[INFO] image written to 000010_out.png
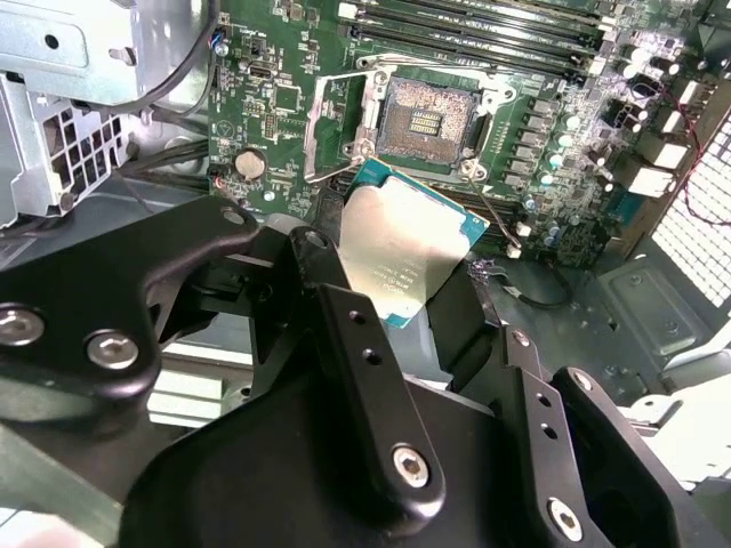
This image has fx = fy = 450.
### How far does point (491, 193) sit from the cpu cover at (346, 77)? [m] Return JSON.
{"answer_m": 0.131}

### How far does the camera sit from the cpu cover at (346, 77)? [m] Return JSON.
{"answer_m": 0.283}

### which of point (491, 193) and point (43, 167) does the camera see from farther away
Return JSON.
{"answer": "point (491, 193)"}

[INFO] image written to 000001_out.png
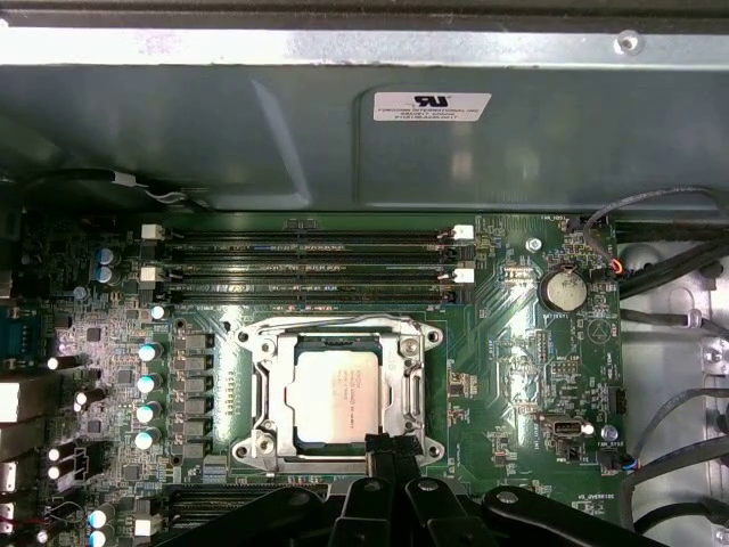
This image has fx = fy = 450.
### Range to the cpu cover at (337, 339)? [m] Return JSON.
{"answer_m": 0.222}

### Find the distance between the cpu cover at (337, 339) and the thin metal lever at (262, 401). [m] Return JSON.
{"answer_m": 0.047}

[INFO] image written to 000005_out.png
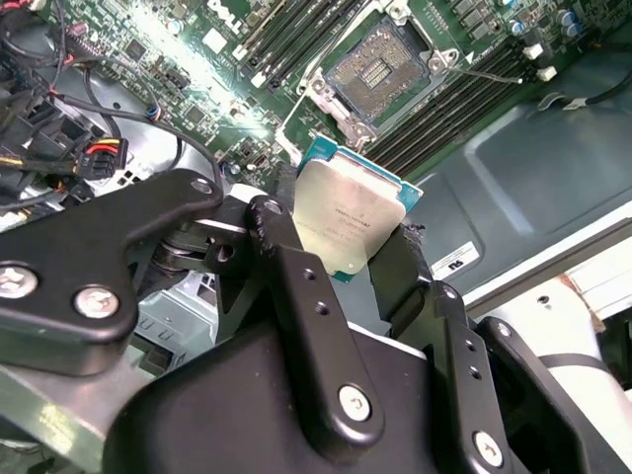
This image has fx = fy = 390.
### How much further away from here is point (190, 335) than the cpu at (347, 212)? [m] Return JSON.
{"answer_m": 0.186}

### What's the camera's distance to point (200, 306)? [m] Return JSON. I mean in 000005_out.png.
{"answer_m": 0.314}

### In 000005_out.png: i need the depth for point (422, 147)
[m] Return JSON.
{"answer_m": 0.314}

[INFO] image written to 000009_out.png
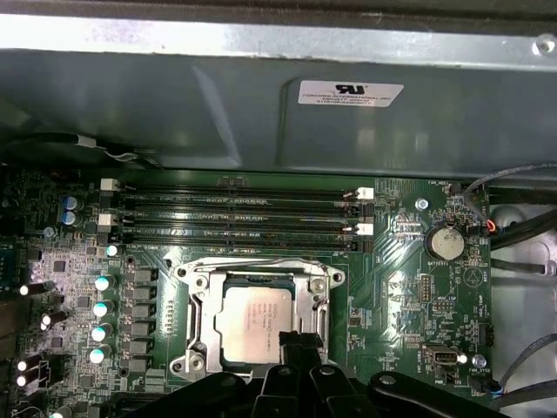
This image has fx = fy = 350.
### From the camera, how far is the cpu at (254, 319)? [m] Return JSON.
{"answer_m": 0.199}

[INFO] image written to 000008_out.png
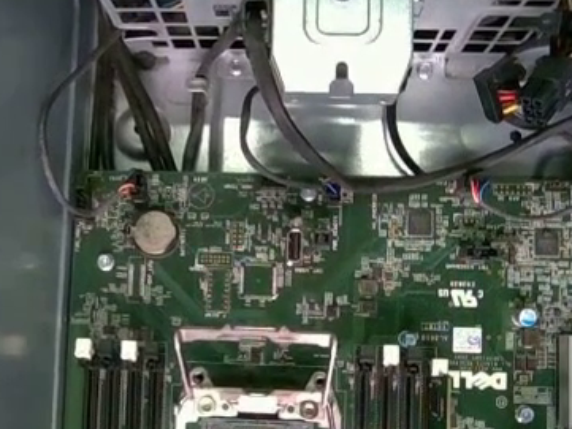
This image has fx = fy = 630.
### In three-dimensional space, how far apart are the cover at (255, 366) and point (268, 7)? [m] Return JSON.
{"answer_m": 0.153}

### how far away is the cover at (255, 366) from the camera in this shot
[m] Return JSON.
{"answer_m": 0.283}

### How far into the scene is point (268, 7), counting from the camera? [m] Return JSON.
{"answer_m": 0.241}

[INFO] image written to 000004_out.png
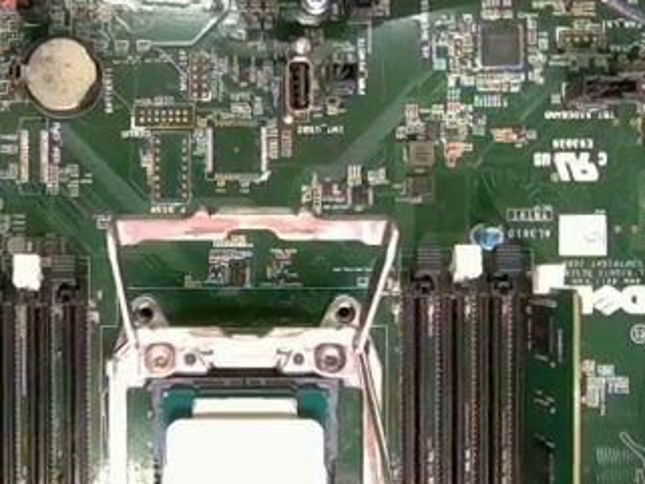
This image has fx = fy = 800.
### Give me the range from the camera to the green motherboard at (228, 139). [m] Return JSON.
{"answer_m": 0.222}

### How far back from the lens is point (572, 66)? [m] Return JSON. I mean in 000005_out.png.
{"answer_m": 0.276}

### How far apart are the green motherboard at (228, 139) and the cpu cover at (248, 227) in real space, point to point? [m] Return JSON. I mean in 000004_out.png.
{"answer_m": 0.025}

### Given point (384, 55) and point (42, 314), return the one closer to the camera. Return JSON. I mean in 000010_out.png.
{"answer": "point (42, 314)"}

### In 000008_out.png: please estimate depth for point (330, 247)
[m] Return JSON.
{"answer_m": 0.293}

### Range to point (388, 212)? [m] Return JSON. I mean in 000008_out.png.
{"answer_m": 0.296}

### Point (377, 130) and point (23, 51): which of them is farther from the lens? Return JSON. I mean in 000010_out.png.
{"answer": "point (377, 130)"}

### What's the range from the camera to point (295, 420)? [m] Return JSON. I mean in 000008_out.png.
{"answer_m": 0.276}

